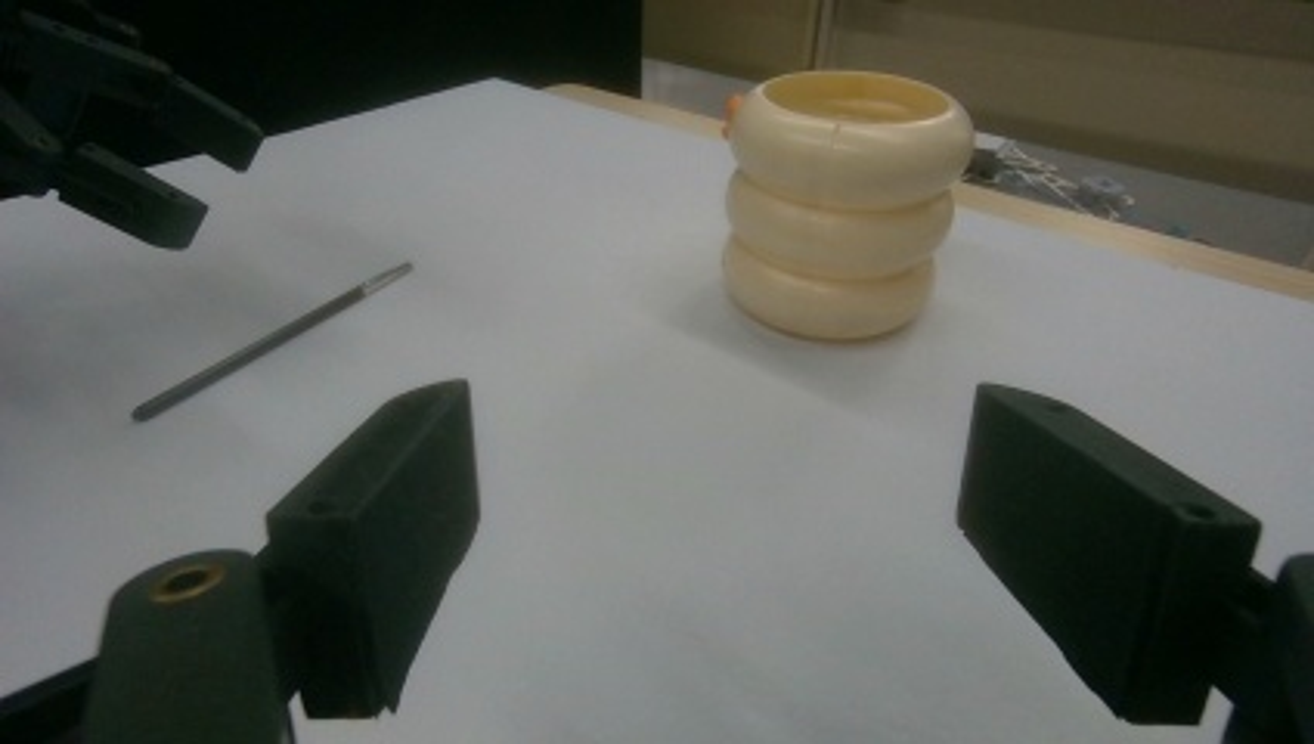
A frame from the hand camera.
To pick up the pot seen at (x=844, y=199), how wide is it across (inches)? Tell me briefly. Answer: The pot seen at (x=844, y=199) is approximately 3.9 inches in width.
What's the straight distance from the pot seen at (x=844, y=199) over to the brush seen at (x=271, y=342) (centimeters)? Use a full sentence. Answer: As the crow flies, the pot seen at (x=844, y=199) to the brush seen at (x=271, y=342) is 26.5 centimeters.
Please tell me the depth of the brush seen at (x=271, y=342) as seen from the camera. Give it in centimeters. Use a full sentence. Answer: The distance from the camera to the brush seen at (x=271, y=342) is 31.4 centimeters.
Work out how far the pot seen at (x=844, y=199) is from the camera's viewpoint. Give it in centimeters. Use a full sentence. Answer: The pot seen at (x=844, y=199) appears at a camera distance of 26.9 centimeters.
